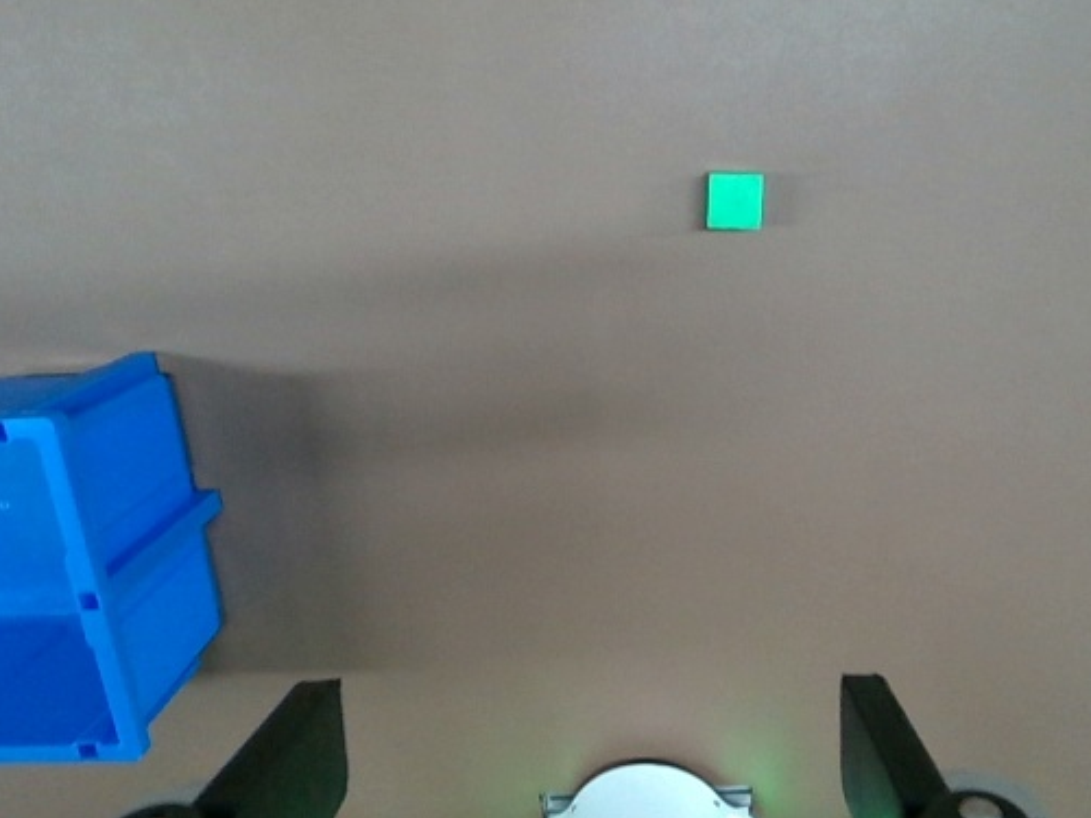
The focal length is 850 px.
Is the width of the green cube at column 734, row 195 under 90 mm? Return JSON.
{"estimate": true}
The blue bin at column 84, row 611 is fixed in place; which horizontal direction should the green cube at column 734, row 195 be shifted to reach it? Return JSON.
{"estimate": "left"}
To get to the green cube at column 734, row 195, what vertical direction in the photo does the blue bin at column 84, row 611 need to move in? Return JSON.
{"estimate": "up"}
